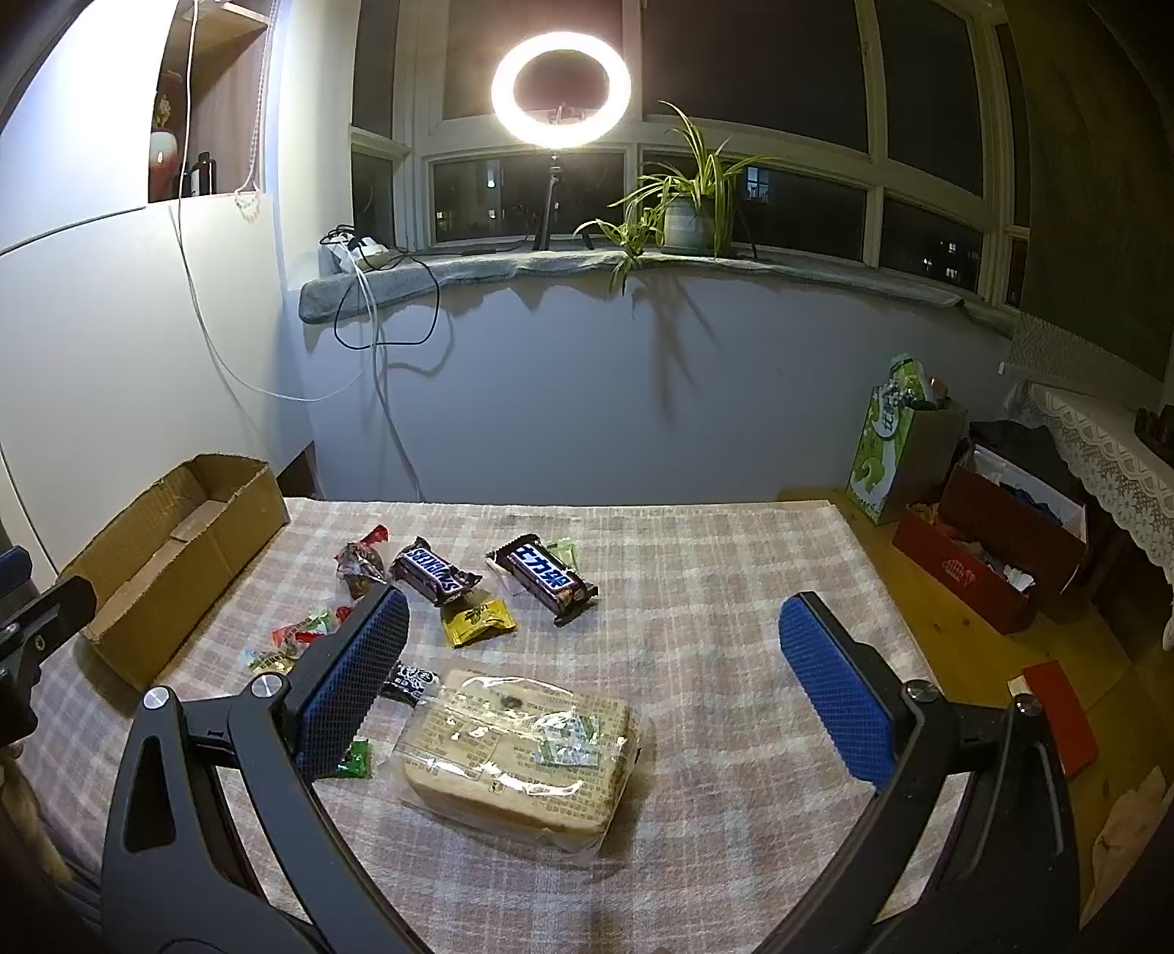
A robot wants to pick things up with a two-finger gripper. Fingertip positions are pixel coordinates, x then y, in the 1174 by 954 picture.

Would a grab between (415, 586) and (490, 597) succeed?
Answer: No

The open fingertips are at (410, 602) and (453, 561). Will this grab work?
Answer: Yes

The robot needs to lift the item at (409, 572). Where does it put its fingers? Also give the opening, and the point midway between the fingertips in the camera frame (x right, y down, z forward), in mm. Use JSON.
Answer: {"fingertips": [[401, 607], [470, 558]], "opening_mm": 70, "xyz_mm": [-115, 89, 320]}

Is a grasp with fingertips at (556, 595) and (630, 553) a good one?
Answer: No

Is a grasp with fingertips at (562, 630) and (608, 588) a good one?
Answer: No

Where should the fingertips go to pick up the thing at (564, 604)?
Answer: [[500, 602], [579, 559]]

